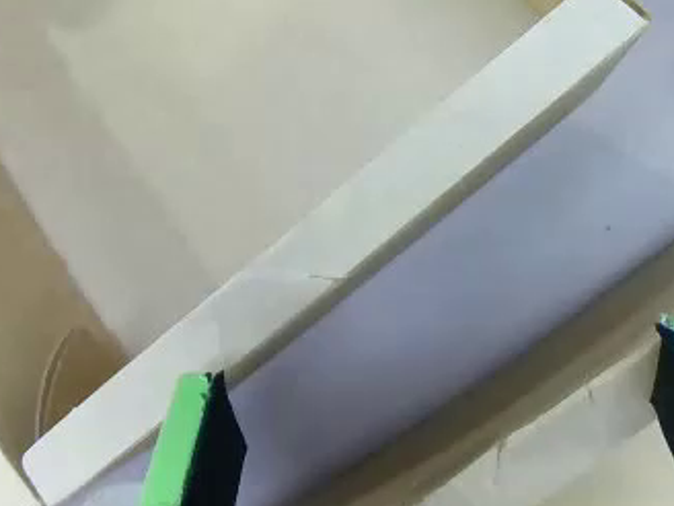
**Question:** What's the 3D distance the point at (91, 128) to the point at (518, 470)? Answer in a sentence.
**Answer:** Measured point to point, the point at (91, 128) and the point at (518, 470) are 18.9 centimetres apart.

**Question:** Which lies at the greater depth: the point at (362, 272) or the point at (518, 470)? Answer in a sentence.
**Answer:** Comparing the point at (362, 272) with the point at (518, 470), the object at greater depth is the point at (362, 272).

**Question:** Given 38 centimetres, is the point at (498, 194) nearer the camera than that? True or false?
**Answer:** True

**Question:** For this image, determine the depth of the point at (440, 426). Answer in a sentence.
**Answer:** Judging by eye, the point at (440, 426) is 21.1 centimetres from the camera.

